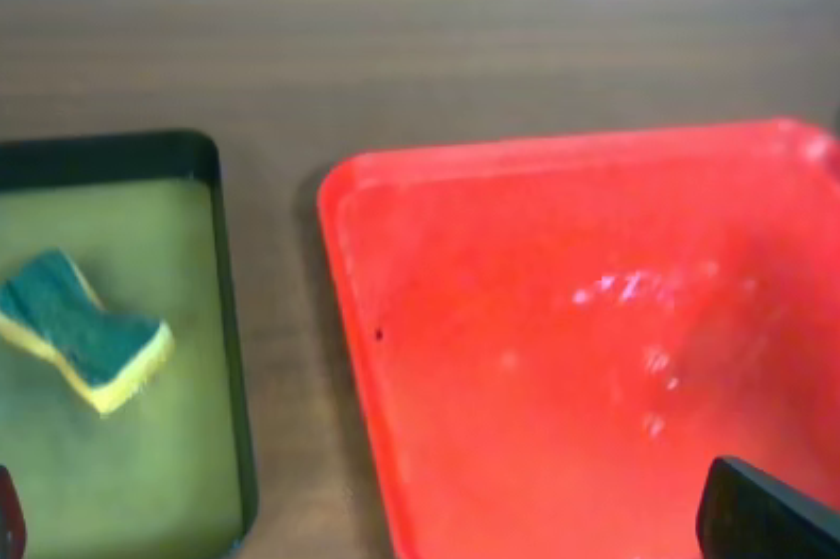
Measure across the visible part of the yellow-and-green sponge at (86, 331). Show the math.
Real size ≈ 9.3 cm
Edges: (15, 276), (148, 380)
Size in the image = √((148 − 15)² + (380 − 276)²) = 169 px
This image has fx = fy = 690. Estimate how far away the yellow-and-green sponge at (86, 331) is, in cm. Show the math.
Distance = focal length × real size ÷ size in the image = 690 × 9.3 ÷ 169 = 38.0 cm
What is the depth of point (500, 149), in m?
0.497
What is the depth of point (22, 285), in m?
0.368
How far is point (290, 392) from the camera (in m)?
0.376
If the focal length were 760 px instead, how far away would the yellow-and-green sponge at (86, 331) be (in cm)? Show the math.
Distance = focal length × real size ÷ size in the image = 760 × 9.3 ÷ 169 = 41.8 cm
